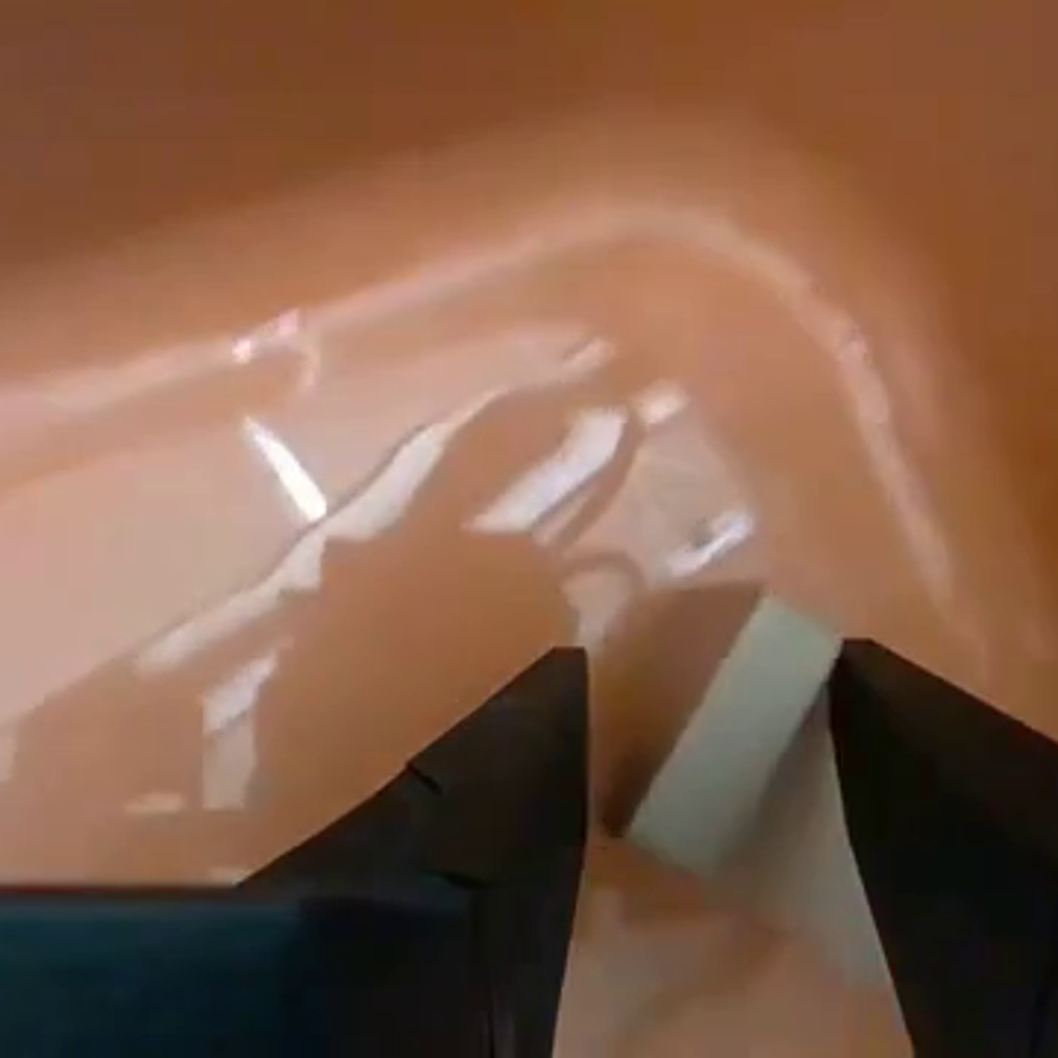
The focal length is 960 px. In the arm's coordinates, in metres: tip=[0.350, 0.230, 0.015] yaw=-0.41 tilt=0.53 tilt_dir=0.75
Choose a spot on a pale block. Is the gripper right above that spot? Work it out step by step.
Pale block: at (721, 736)
Where the gripper would land: (704, 704)
Error right in the image ≈ 0.001 m
Error up in the image ≈ -0.004 m
Image right, in the arm's axes = (cos(yaw), sin(yaw)) = (cos(-0.41), sin(-0.41)) = (0.917, -0.399)
Image up, in the arm's axes = (-sin(yaw), cos(yaw)) = (0.399, 0.917)
Move = error right × image right + error up × image up = 0.001 × (0.917, -0.399) + (-0.004) × (0.399, 0.917) = (-0.001, -0.004) m
New position = tip + move = (0.350, 0.230) + (-0.001, -0.004) = (0.349, 0.226) m
Length of the move = √((-0.001)² + (-0.004)²) = 0.004 m
Lined up (within 0.02 m)? 0.004 < 0.02, so yes
